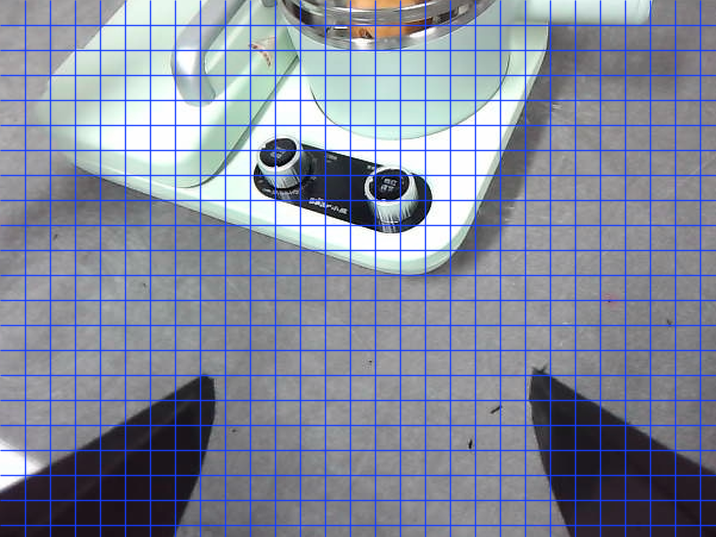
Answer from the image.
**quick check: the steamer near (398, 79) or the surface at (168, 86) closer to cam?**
The steamer near (398, 79).

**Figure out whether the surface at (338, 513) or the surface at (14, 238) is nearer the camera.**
The surface at (338, 513).

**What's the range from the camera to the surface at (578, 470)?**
9.8cm.

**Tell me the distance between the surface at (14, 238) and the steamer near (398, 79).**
37.6cm.

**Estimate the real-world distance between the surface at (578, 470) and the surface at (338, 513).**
25.9cm.

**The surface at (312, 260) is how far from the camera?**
41.4cm.

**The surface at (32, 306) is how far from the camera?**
44.7cm.

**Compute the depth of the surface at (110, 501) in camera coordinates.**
8.4cm.

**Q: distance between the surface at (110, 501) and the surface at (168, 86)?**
37.8cm.

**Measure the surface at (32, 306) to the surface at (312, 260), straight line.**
23.5cm.

